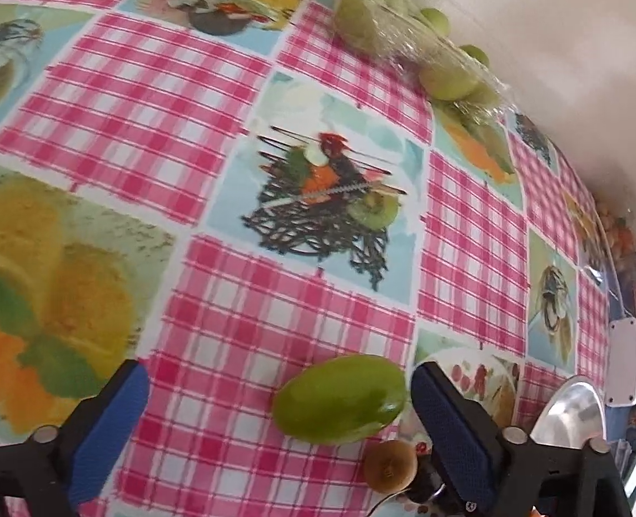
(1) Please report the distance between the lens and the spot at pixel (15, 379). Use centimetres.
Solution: The depth is 9.1 centimetres.
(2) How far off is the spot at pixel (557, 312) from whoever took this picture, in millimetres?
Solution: Looks like 266 millimetres.
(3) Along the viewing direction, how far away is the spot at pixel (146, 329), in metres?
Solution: Maybe 0.124 metres.
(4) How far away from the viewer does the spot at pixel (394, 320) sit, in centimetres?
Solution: It's roughly 17.7 centimetres from the lens.
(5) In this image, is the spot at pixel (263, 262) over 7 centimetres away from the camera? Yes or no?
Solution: Yes.
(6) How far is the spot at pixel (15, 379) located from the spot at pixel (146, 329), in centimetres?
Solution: Close to 6.5 centimetres.
